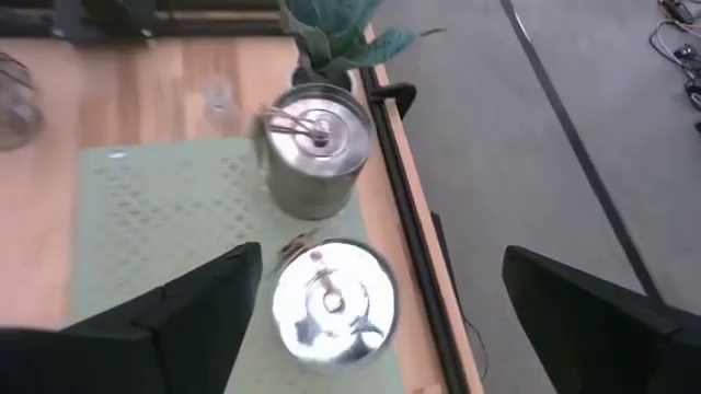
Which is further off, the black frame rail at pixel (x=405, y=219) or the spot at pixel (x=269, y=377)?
The black frame rail at pixel (x=405, y=219)
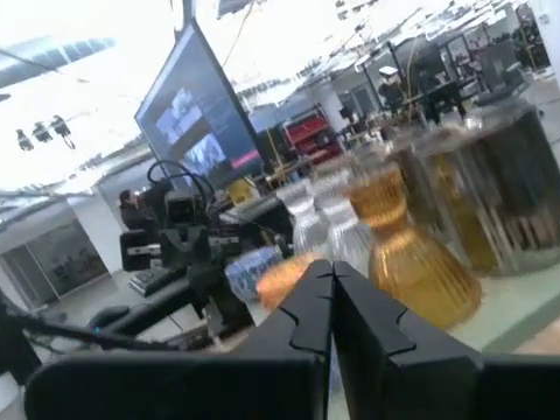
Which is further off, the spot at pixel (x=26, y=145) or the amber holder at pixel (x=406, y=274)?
The spot at pixel (x=26, y=145)
